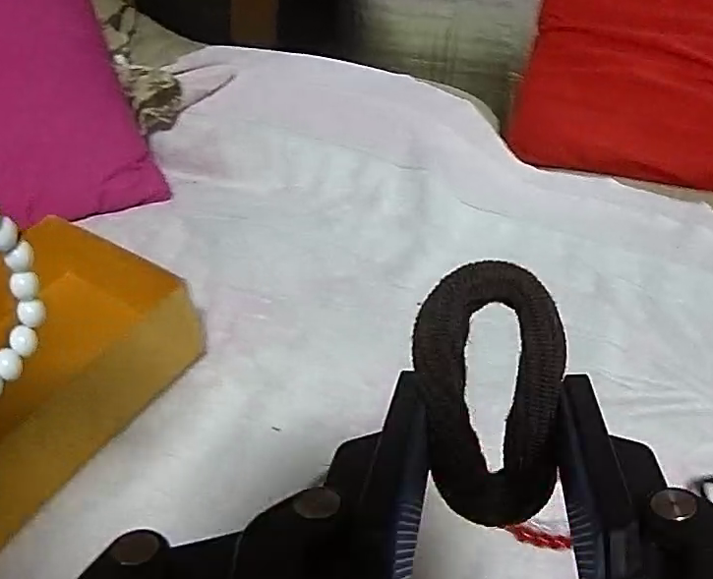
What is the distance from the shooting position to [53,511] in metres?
0.323

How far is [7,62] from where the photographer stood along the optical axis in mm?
581

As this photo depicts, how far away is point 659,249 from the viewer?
0.545 m

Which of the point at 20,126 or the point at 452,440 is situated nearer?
the point at 452,440

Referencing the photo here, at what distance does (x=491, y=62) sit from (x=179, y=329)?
87.0cm

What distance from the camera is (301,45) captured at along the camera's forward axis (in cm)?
108.6

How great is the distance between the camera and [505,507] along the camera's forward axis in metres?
0.109

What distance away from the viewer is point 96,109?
0.638 meters

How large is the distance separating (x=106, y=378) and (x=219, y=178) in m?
0.418

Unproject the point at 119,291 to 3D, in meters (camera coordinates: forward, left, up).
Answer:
(0.474, 0.197, -0.005)

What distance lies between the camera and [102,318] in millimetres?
470

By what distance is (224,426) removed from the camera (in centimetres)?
38.4

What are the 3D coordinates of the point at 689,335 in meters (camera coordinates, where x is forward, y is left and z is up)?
(0.432, -0.264, -0.042)

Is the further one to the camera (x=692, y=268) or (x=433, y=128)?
(x=433, y=128)

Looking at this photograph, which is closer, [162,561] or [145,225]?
[162,561]

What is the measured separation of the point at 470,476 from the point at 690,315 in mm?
431

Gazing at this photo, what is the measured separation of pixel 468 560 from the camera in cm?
29.6

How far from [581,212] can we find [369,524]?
1.940 ft

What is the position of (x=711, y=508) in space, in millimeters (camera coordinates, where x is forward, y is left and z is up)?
(70, -47, -32)

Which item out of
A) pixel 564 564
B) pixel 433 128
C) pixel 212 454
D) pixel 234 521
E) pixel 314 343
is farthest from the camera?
pixel 433 128

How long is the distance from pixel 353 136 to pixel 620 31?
0.463 meters

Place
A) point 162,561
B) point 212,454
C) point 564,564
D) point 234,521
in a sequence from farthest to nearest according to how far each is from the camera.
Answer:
point 212,454 → point 234,521 → point 564,564 → point 162,561

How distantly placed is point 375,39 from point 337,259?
29.20 inches
